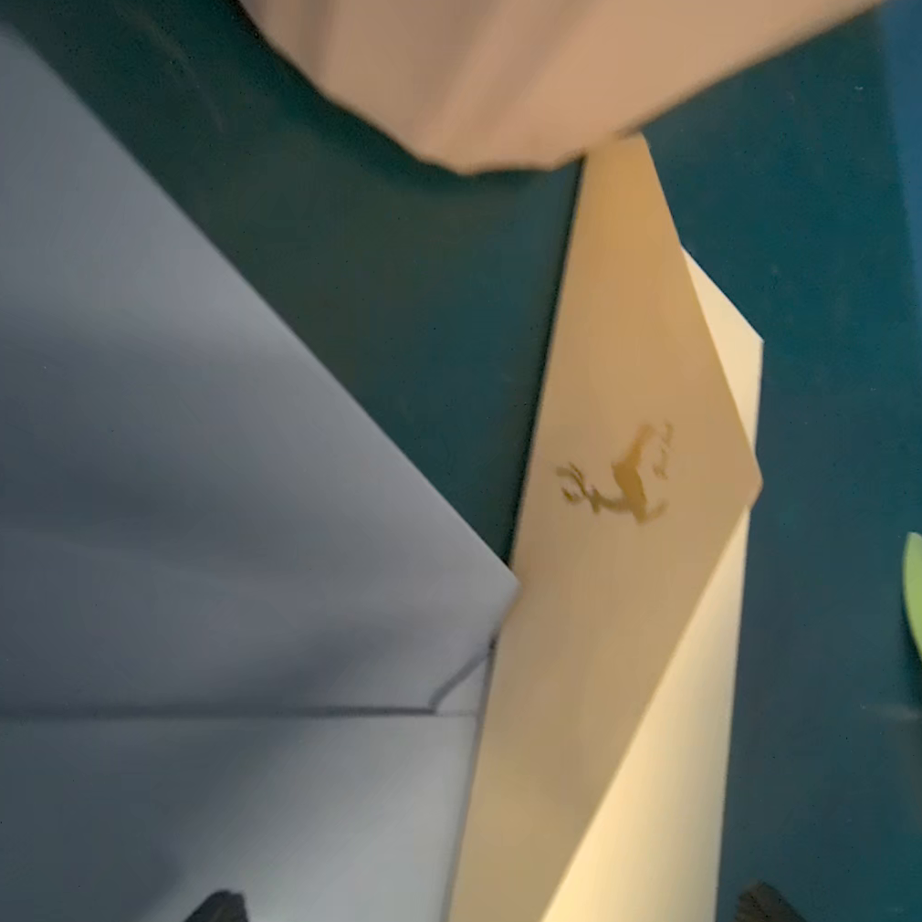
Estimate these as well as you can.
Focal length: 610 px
### Is it a move to the right to line the TCP up with the smooth tan paper envelope at <644, 560>?
yes

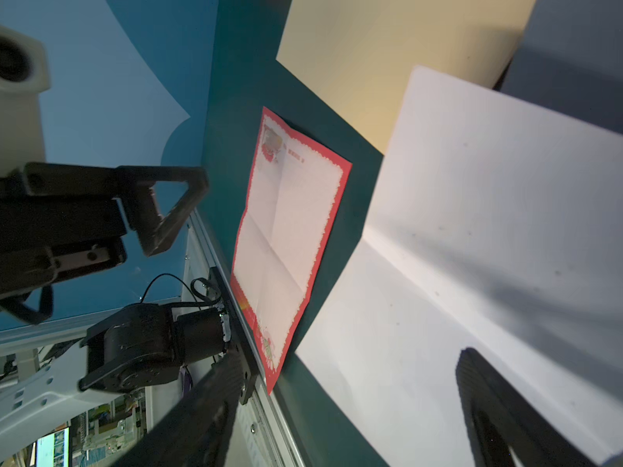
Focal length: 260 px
### Is it a move to the right to line the TCP up with the paper at <300, 174>?
no

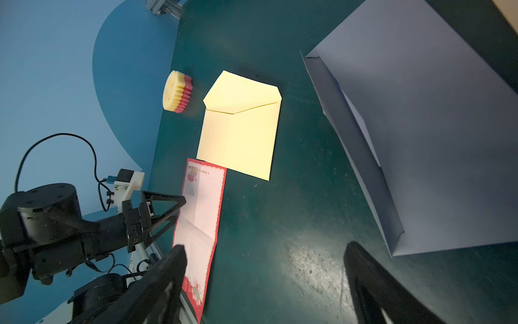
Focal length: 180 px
### Is it a move to the right to line the TCP up with the yellow envelope at <241, 101>?
no

